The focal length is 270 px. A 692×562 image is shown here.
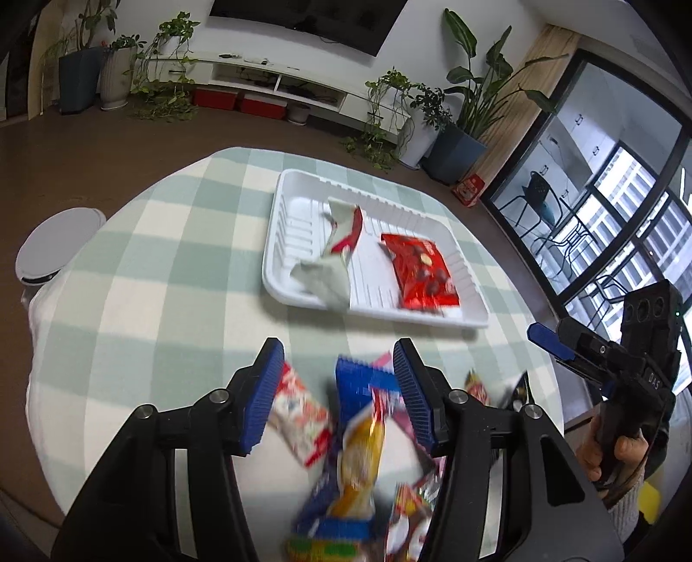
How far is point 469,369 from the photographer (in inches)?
11.43

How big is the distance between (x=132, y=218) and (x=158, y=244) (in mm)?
60

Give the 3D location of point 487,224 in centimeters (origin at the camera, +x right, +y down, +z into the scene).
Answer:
(154.8, -55.9, 242.5)

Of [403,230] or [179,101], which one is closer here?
[403,230]

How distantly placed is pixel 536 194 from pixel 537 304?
53.56 inches

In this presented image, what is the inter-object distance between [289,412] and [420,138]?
8.141 ft

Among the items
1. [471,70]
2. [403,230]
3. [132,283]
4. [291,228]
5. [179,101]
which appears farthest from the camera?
[471,70]

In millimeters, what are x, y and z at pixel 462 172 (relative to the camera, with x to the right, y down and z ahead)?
(1260, -1067, 2346)

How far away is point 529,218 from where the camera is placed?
8.158 ft

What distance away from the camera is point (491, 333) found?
0.355 metres

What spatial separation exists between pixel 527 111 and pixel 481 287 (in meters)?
2.713

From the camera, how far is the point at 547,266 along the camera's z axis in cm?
244.7

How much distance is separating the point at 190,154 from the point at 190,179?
1289mm

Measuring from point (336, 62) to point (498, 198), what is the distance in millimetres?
2379

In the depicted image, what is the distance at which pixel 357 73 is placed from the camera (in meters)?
1.755

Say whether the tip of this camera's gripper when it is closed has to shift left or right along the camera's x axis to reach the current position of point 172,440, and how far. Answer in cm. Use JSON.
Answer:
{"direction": "left", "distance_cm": 4.9}

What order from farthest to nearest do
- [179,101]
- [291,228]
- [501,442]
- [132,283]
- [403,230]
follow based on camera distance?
[179,101]
[403,230]
[291,228]
[132,283]
[501,442]

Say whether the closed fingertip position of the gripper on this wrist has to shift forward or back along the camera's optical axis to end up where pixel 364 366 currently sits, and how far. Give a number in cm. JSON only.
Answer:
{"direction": "forward", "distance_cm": 8.1}

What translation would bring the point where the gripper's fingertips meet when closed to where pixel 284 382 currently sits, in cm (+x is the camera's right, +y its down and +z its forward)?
(-4.1, 4.7, 6.4)

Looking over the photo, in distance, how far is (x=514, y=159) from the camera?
229.8cm

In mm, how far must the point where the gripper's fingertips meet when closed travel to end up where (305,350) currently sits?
107

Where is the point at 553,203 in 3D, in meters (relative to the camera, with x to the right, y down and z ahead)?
(2.472, -0.849, 2.224)

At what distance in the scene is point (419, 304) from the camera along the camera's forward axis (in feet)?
0.989

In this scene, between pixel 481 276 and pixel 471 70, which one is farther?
pixel 471 70

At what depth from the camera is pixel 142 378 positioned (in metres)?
0.152

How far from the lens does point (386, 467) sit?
182 mm

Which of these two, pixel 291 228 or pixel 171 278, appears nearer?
pixel 171 278
